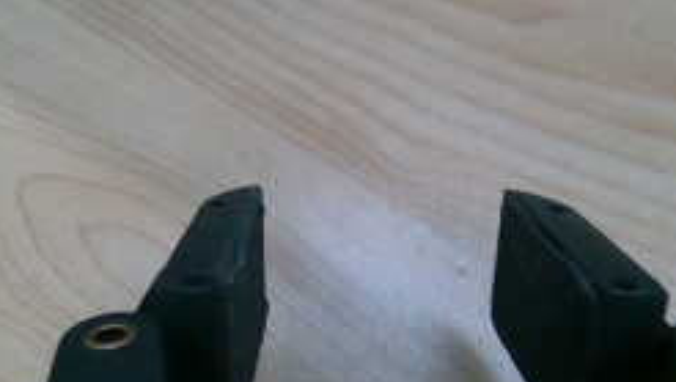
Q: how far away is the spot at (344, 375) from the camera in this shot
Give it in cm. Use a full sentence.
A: Along the camera's viewing axis, the spot at (344, 375) is 11.2 cm out.
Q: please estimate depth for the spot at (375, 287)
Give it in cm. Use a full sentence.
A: Seen from the camera, the spot at (375, 287) lies at a depth of 12.2 cm.
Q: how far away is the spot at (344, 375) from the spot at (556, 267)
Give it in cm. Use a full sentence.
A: The straight-line distance between the spot at (556, 267) and the spot at (344, 375) is 5.0 cm.
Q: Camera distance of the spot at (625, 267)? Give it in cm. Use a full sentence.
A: The camera sees the spot at (625, 267) at a depth of 7.4 cm.
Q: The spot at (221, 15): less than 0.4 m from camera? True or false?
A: true
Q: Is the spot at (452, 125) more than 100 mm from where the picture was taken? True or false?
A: true
